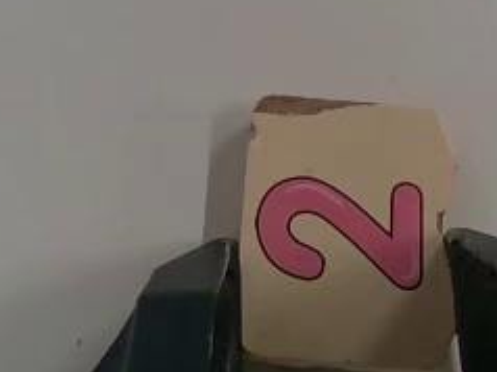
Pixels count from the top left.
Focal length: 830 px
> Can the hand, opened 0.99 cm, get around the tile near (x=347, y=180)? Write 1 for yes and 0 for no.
0
